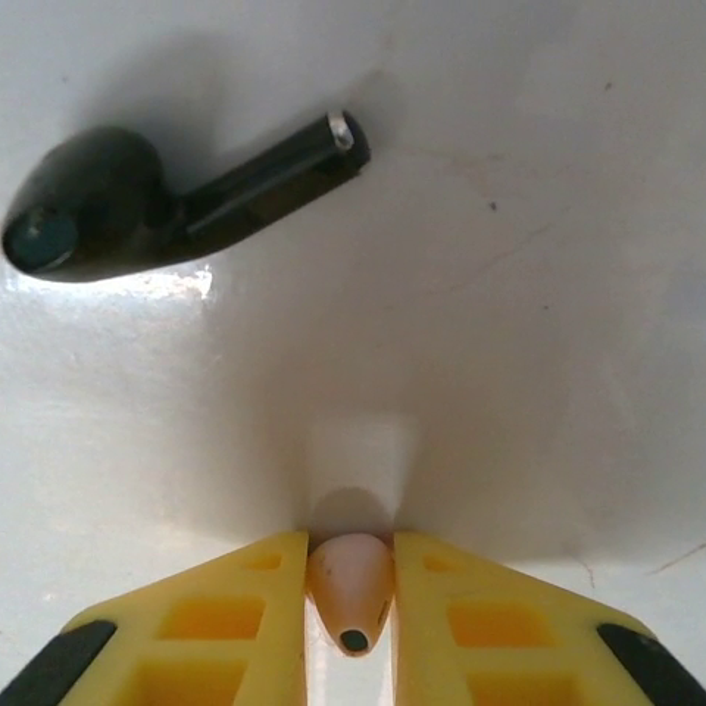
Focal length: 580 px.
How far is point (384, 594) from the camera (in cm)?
8.3
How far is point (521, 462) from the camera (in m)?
0.08
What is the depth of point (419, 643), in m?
0.06
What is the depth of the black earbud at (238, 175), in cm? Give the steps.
Actual span ≈ 3.1 cm
Edge pixels: (5, 222), (370, 149)
Span in the image = √((370 - 5)² + (222 - 149)²) = 372 px
Depth = focal length · actual span / span in the image = 580 · 3.1 / 372 = 4.8 cm
